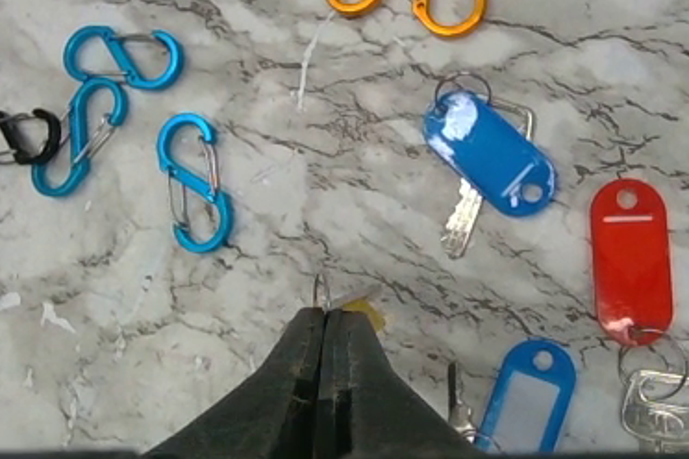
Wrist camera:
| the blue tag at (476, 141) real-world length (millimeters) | 47 |
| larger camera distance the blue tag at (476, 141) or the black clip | black clip |
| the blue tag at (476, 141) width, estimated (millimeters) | 22 |
